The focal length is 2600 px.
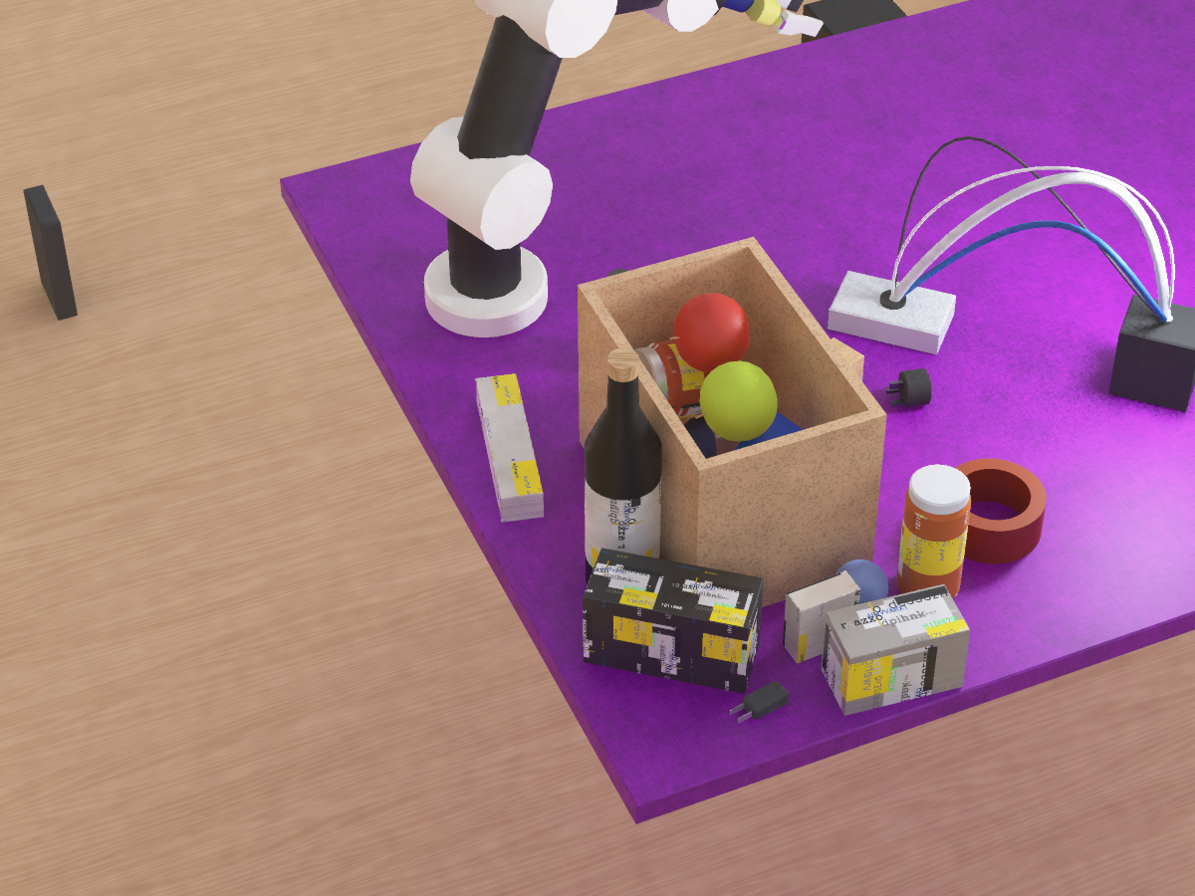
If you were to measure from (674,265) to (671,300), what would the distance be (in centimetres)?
4.4

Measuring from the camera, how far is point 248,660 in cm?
383.2

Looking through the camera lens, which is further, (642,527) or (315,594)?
(315,594)

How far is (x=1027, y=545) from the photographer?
2680 mm

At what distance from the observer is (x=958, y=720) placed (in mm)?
3742

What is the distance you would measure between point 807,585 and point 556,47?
2.116 ft

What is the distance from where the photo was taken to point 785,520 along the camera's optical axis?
256.6cm

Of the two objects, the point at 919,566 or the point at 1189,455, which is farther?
the point at 1189,455

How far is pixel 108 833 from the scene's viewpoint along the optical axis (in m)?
3.60

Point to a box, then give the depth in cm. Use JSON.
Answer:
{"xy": [894, 649], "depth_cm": 248.9}

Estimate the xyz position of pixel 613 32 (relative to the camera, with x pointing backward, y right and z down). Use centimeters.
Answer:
(-500.8, 3.2, -80.0)

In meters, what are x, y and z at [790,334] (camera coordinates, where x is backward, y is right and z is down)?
(-2.670, 0.198, -0.117)

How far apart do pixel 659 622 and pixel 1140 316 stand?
688 mm

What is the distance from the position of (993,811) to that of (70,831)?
1280 millimetres

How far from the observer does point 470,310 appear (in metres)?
2.93

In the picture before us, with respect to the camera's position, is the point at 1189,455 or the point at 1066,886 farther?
the point at 1066,886

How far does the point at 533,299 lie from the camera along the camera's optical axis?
2.94m

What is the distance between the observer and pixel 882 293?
9.652 feet
